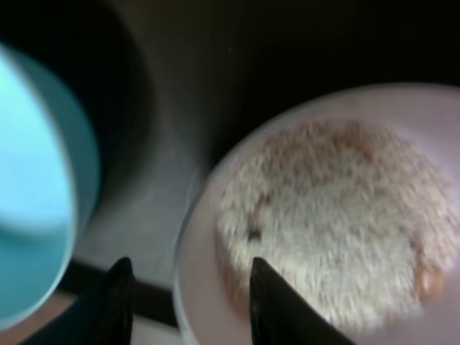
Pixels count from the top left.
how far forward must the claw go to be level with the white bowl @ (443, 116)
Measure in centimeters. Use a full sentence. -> The approach depth from the fingertips to the white bowl @ (443, 116) is about 3.6 cm.
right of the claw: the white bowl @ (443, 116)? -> Yes
